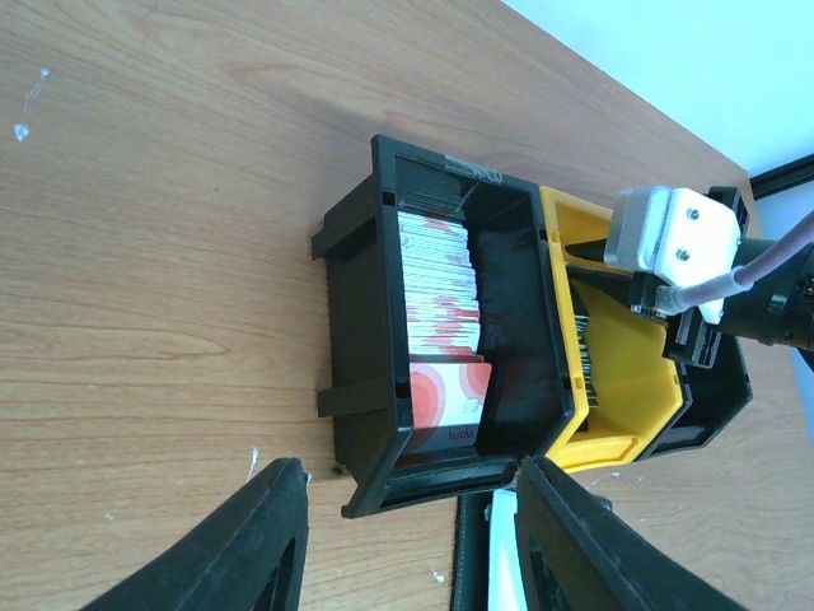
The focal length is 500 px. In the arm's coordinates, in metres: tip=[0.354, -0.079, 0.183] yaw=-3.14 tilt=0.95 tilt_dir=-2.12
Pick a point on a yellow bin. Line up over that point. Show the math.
Yellow bin: pixel (637, 385)
Going straight down, the gripper lands at: (190, 482)
Error right in the image ≈ 0.288 m
Error up in the image ≈ 0.068 m
Image right, in the arm's axes = (cos(yaw), sin(yaw)) = (cos(-3.14), sin(-3.14)) = (-1.000, -0.002)
Image up, in the arm's axes = (-sin(yaw), cos(yaw)) = (0.002, -1.000)
Move = error right * image right + error up * image up = 0.288 * (-1.000, -0.002) + 0.068 * (0.002, -1.000) = (-0.288, -0.069) m
Target = tip + move = (0.354, -0.079) + (-0.288, -0.069) = (0.066, -0.148) m
Distance to move = sqrt((-0.288)^2 + (-0.069)^2) = 0.296 m
Lined up before moving (within 0.02 m)? 0.296 >= 0.02, so no
